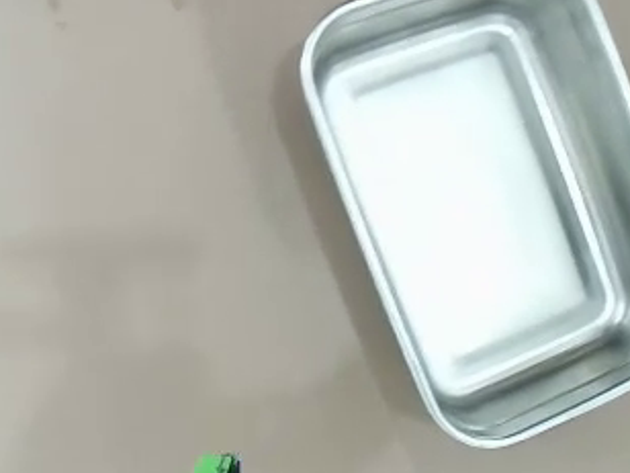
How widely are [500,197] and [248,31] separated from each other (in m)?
0.137

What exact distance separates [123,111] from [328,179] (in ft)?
0.315

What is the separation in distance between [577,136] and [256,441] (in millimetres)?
206

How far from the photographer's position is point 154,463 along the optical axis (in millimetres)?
319

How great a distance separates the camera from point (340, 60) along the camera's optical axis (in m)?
0.325

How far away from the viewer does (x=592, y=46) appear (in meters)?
0.294

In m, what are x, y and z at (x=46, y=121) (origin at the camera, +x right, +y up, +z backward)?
(-0.122, 0.051, -0.317)

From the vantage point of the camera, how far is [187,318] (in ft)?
1.053

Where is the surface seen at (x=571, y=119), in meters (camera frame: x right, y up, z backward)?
(0.121, 0.056, -0.334)

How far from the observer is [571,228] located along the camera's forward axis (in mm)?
334

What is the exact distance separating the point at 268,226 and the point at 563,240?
137 millimetres

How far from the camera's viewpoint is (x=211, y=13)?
323 mm

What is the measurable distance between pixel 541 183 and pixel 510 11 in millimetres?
83

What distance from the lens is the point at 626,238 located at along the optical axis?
1.058 ft

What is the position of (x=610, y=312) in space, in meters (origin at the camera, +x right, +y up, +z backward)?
(0.139, -0.036, -0.330)

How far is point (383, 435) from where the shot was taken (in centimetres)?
32.7

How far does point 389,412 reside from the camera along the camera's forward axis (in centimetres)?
32.7
